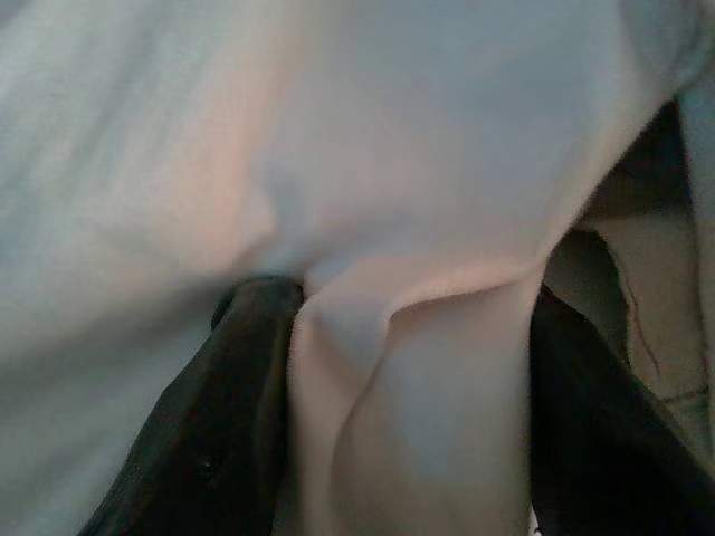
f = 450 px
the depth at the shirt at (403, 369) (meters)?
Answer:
The distance from the camera to the shirt at (403, 369) is 0.069m.
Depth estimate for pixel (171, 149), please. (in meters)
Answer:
Looking through the camera, pixel (171, 149) is about 0.077m away.
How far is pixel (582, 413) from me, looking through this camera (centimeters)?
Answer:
From the viewpoint of this photo, pixel (582, 413) is 6.1cm away.
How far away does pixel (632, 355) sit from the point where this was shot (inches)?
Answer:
Looking through the camera, pixel (632, 355) is about 3.2in away.
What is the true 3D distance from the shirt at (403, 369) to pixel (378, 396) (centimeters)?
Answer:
As the crow flies, the shirt at (403, 369) to pixel (378, 396) is 0.6cm.
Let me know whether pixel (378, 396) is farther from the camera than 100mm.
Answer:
No.
